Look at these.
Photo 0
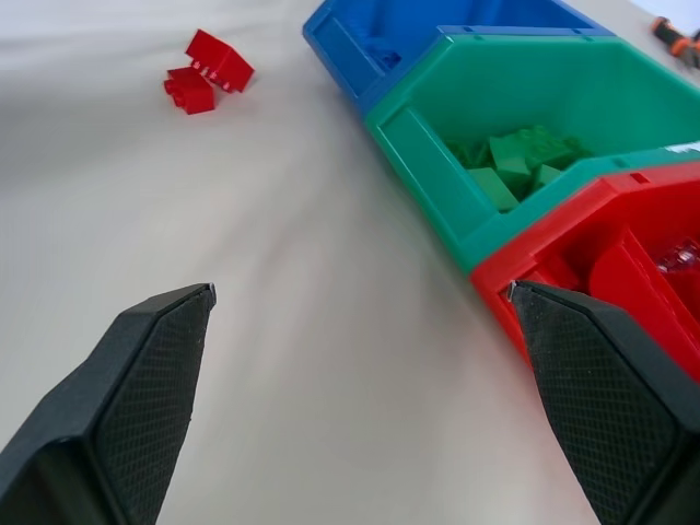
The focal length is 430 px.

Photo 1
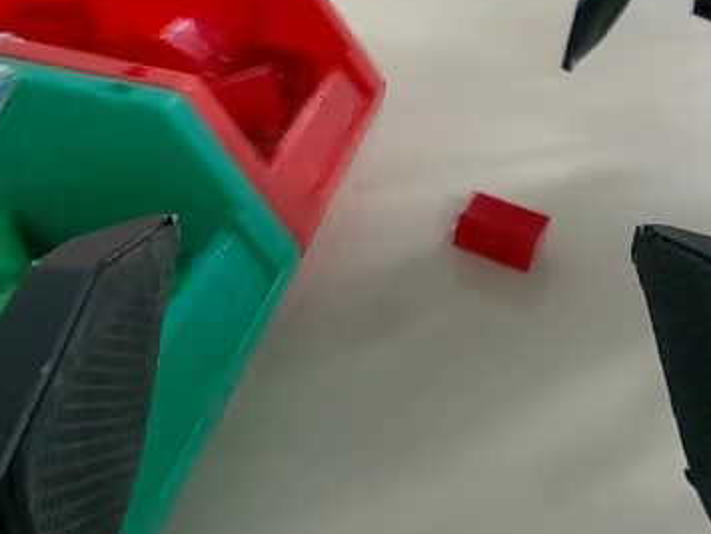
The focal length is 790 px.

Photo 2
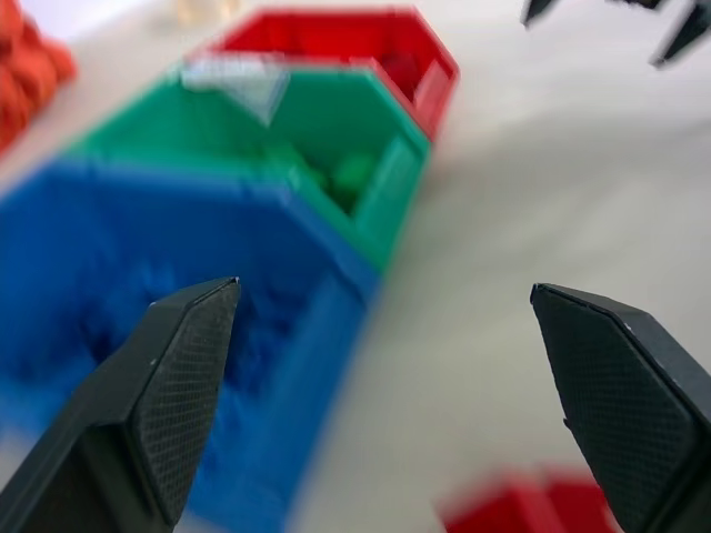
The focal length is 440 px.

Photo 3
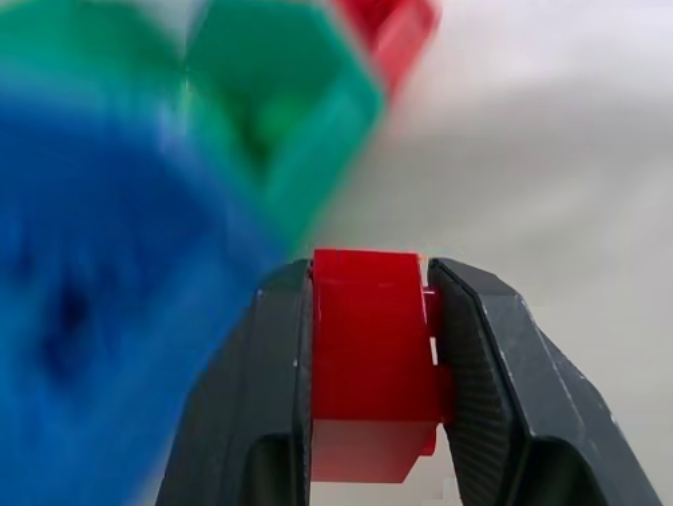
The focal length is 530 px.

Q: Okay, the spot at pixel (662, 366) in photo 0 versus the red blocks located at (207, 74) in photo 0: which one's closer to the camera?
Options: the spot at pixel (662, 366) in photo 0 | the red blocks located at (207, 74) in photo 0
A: the spot at pixel (662, 366) in photo 0
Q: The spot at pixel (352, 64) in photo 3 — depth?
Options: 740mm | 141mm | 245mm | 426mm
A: 245mm
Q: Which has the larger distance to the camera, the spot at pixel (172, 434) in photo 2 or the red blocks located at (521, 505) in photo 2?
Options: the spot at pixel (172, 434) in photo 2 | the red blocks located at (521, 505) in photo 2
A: the red blocks located at (521, 505) in photo 2
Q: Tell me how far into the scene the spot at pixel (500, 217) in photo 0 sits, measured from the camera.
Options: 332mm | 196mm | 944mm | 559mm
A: 196mm
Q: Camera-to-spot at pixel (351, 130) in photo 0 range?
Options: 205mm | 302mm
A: 302mm
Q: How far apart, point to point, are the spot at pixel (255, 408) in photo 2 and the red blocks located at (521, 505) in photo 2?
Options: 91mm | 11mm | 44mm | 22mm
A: 91mm
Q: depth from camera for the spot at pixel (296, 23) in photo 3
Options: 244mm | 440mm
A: 244mm
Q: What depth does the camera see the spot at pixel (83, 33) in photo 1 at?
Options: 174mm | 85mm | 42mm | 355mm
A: 355mm
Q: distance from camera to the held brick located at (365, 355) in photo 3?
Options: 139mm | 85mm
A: 85mm
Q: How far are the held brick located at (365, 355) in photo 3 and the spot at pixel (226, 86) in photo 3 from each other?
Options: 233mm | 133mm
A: 233mm
